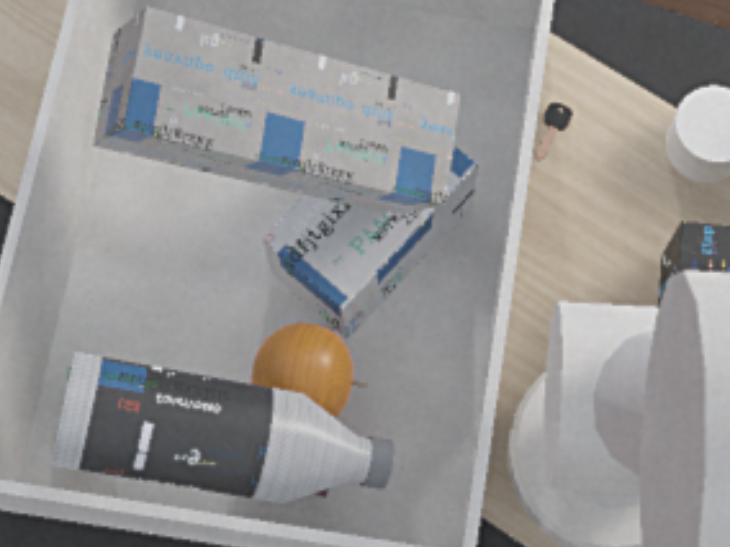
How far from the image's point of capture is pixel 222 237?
3.110 feet

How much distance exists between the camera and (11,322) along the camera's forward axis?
0.840 m

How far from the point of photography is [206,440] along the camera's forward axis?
2.550 feet

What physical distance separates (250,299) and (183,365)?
6.3cm

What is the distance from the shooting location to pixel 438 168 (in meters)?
0.806

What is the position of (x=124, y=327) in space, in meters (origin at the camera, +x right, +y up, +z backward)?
(-0.160, -0.036, -0.932)

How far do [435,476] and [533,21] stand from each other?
0.330 metres

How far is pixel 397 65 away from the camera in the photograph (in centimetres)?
98.1

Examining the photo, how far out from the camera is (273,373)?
843mm

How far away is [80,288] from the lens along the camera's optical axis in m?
0.940

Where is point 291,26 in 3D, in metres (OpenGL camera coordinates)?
(-0.053, 0.177, -0.992)

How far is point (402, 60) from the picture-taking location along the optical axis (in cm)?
98.2
